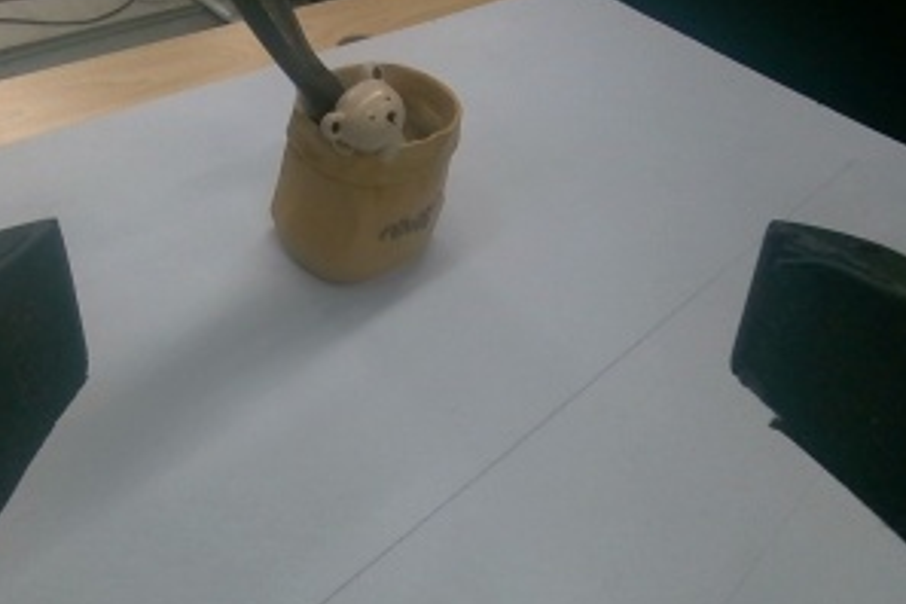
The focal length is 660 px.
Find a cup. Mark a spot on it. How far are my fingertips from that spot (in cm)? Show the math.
Where the fingertips would meet: pixel (395, 276), depth ≈ 10.8 cm
Cup: pixel (355, 202), depth ≈ 28.6 cm
Forward = object depth − fingertip depth = 28.6 − 10.8 = 17.8 cm
Right of the fingertips ≈ -0.9 cm
Down from the fingertips ≈ -4.0 cm
Straight-line distance = √(forward² + right² + down²) = √(17.8² + (-0.9)² + (-4.0)²) = 18.3 cm
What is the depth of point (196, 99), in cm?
41.7
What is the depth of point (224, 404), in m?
0.271
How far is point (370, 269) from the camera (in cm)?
31.4
